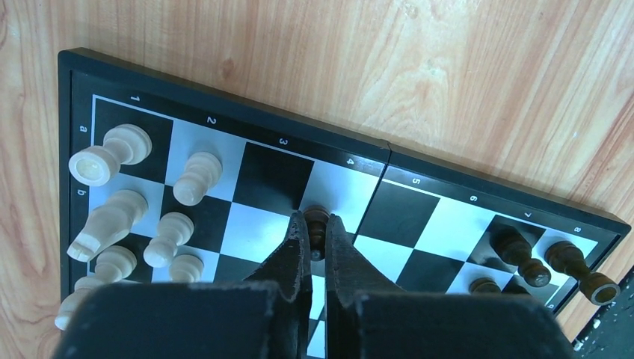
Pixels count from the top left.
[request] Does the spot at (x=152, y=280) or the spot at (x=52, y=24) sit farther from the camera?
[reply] spot at (x=152, y=280)
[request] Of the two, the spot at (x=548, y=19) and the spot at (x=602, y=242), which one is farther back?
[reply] spot at (x=602, y=242)
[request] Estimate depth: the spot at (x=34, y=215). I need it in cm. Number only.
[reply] 17
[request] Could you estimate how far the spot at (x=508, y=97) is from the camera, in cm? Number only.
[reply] 15
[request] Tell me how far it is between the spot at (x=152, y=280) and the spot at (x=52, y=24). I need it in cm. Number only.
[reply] 13
